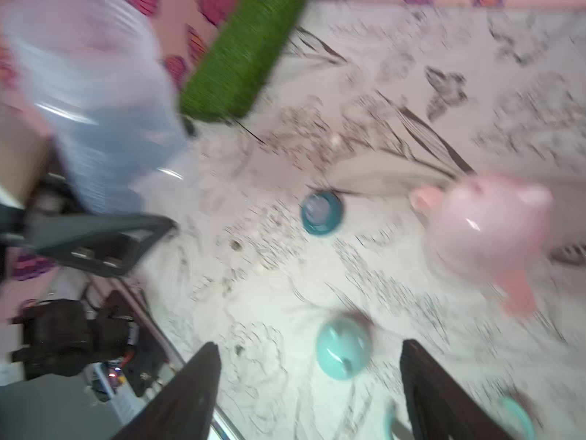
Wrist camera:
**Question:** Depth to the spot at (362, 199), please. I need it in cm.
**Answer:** 37.0 centimetres

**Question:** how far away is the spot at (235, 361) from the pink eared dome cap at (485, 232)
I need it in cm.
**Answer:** 36.5 centimetres

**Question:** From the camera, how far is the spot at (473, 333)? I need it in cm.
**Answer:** 26.9 centimetres

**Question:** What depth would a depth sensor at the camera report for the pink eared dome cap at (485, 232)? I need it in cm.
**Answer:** 14.5 centimetres

